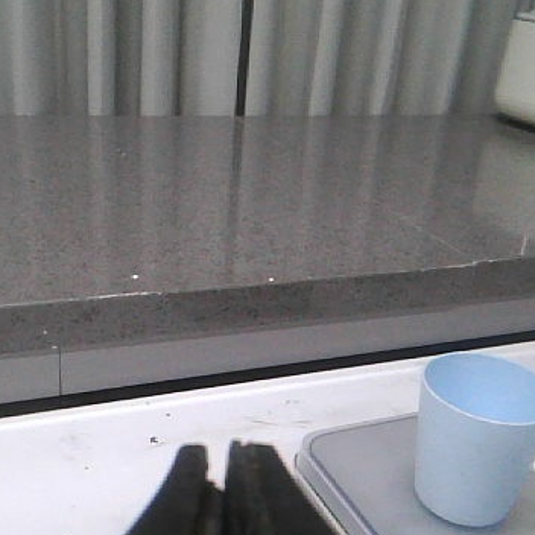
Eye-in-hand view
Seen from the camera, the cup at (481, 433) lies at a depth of 398 mm.
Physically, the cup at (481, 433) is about 101 mm in length.
